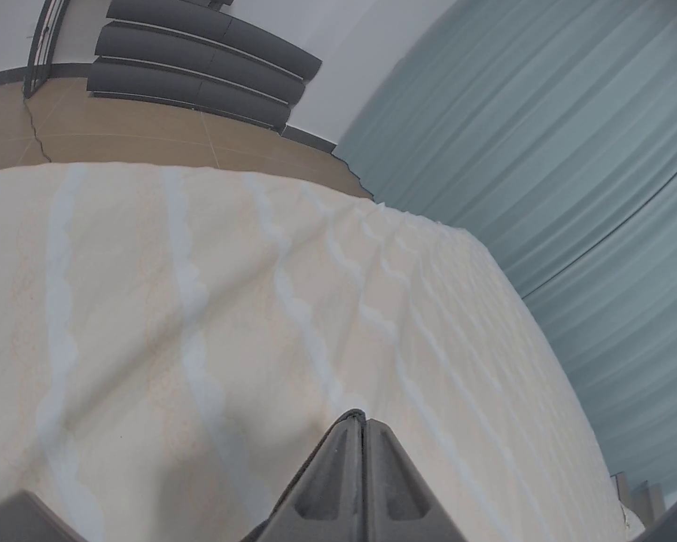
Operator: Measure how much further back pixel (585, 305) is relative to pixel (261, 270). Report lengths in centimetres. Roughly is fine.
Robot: Pixel (585, 305) is 63 centimeters farther back.
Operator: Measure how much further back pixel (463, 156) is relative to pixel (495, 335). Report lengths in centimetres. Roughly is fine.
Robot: Pixel (463, 156) is 85 centimeters farther back.
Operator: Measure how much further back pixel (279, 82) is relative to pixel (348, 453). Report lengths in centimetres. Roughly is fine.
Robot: Pixel (279, 82) is 120 centimeters farther back.
